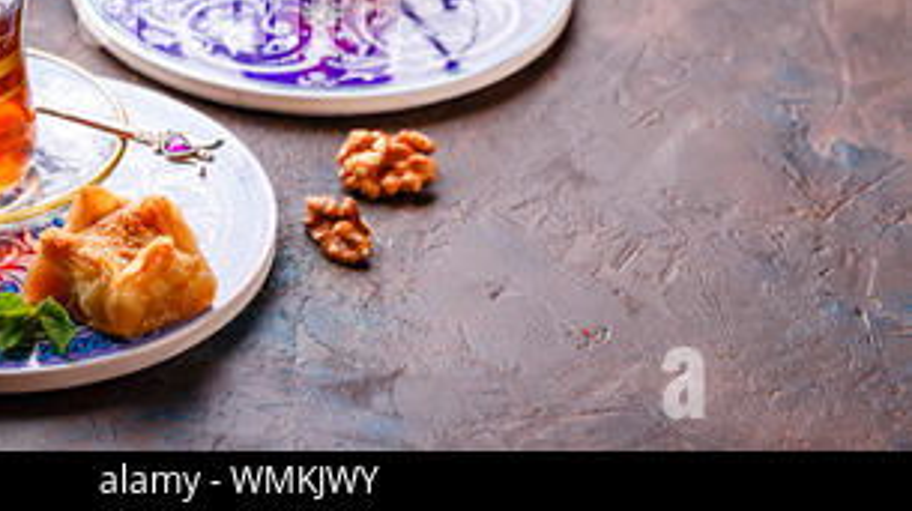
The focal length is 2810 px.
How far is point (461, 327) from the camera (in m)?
0.88
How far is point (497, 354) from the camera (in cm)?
86.9
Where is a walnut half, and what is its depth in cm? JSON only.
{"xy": [387, 162], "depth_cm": 94.0}
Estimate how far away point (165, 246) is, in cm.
85.4
